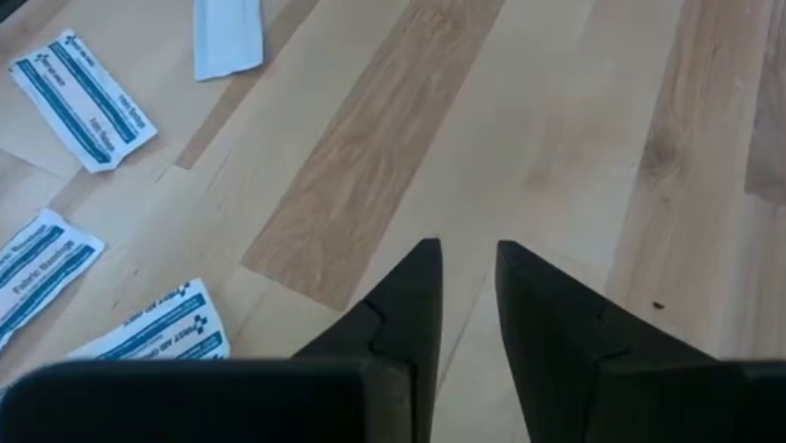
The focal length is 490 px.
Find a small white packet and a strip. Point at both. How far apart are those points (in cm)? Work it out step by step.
Small white packet: at (96, 118), depth ≈ 22.0 cm
Strip: at (175, 330), depth ≈ 17.4 cm
Difference across the image ≈ 10.1 cm
Depth difference = 22.0 - 17.4 = 4.6 cm
Total distance = √(difference across the image² + depth difference²) = √(10.1² + 4.6²) = 11.1 cm
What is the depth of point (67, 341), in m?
0.175
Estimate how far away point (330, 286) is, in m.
0.185
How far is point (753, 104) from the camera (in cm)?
22.5
